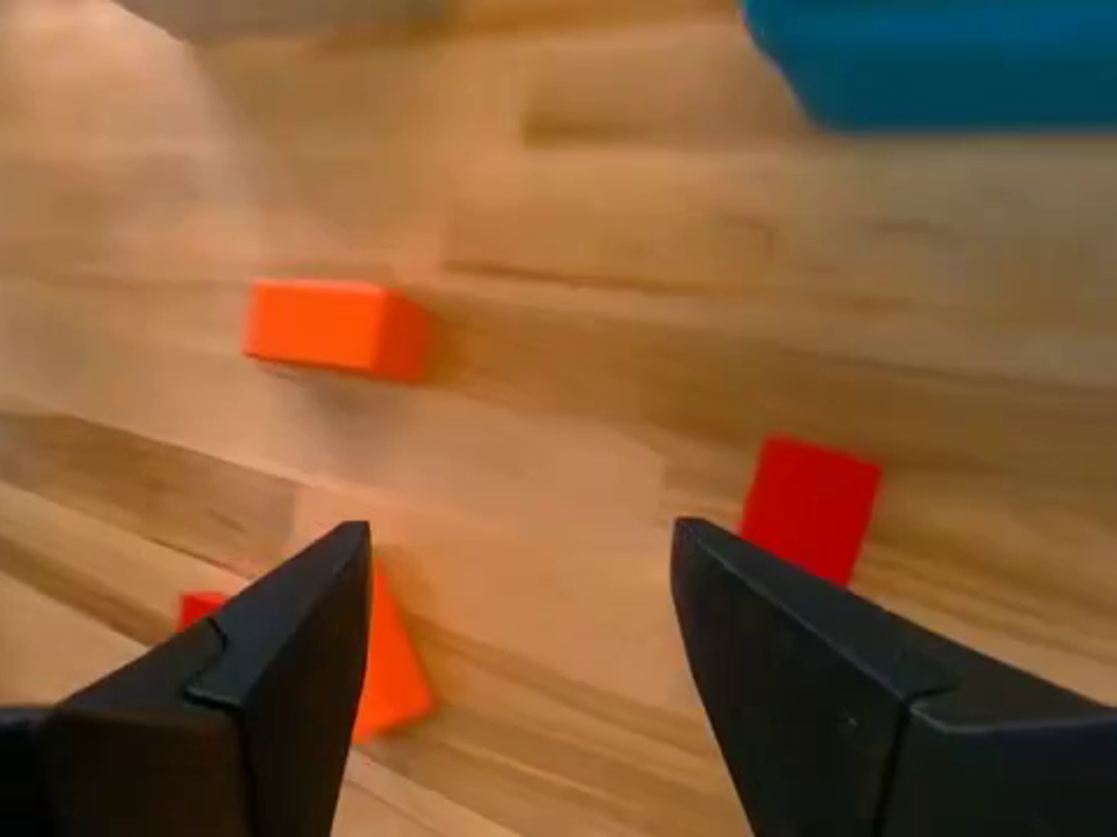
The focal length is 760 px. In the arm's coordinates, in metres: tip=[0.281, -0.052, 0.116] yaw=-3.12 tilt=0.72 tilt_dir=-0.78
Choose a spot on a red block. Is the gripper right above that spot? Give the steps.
Red block: pixel (808, 503)
Where the gripper would land: (731, 536)
Offset right in the picture: about 0.021 m
Offset up in the picture: about 0.010 m
Picture right, in the arm's axes = (cos(yaw), sin(yaw)) = (cos(-3.12), sin(-3.12)) = (-1.000, -0.022)
Picture up, in the arm's axes = (-sin(yaw), cos(yaw)) = (0.022, -1.000)
Move = offset right * picture right + offset up * picture up = 0.021 * (-1.000, -0.022) + 0.010 * (0.022, -1.000) = (-0.021, -0.010) m
Goal = tip + move = (0.281, -0.052) + (-0.021, -0.010) = (0.260, -0.062) m
Length of the move = sqrt((-0.021)^2 + (-0.010)^2) = 0.023 m
Lined up (within 0.02 m)? 0.023 >= 0.02, so no
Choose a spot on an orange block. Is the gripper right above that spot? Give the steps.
Orange block: pixel (347, 326)
Where the gripper would land: (731, 536)
Offset right in the picture: about -0.115 m
Offset up in the picture: about 0.070 m
Picture right, in the arm's axes = (cos(yaw), sin(yaw)) = (cos(-3.12), sin(-3.12)) = (-1.000, -0.022)
Picture up, in the arm's axes = (-sin(yaw), cos(yaw)) = (0.022, -1.000)
Move = offset right * picture right + offset up * picture up = -0.115 * (-1.000, -0.022) + 0.070 * (0.022, -1.000) = (0.117, -0.067) m
Goal = tip + move = (0.281, -0.052) + (0.117, -0.067) = (0.398, -0.119) m
Length of the move = sqrt(0.117^2 + (-0.067)^2) = 0.135 m
Lined up (within 0.02 m)? 0.135 >= 0.02, so no
